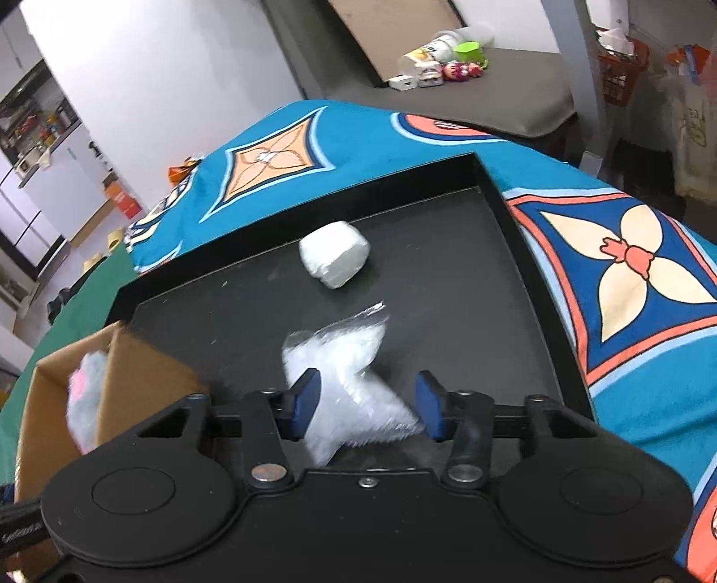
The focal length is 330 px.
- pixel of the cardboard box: (148, 372)
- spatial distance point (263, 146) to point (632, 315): 48.6 centimeters
